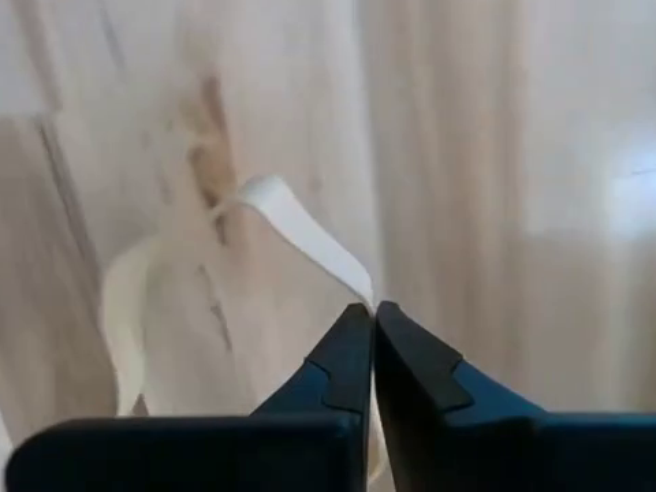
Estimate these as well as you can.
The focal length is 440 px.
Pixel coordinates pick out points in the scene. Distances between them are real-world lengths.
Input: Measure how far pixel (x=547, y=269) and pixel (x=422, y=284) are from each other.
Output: 4.8 cm.
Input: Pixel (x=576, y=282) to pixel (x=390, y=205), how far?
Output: 8.0 cm.
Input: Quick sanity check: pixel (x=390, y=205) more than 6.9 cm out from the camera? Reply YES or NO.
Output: YES.
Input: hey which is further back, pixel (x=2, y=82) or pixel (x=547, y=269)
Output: Pixel (x=547, y=269).
